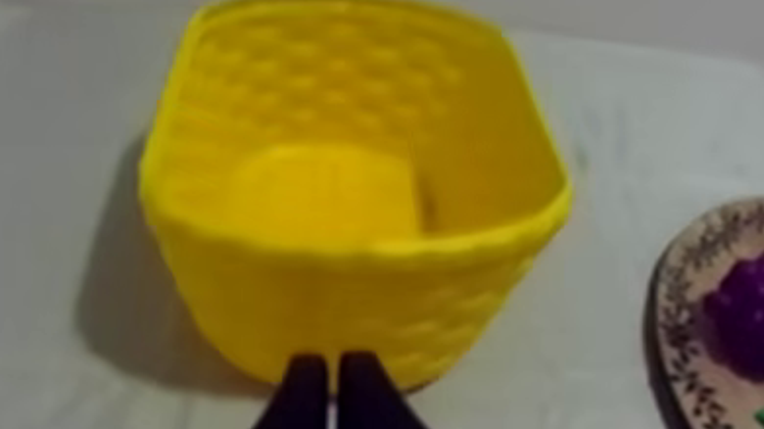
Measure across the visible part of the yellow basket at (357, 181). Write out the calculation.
True size ≈ 18.3 cm
Edges: (142, 179), (569, 198)
Size in pixels = sqrt((569 - 142)^2 + (198 - 179)^2) = 427 px
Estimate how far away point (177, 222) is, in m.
0.30
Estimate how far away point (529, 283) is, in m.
0.44
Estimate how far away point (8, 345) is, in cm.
38.6
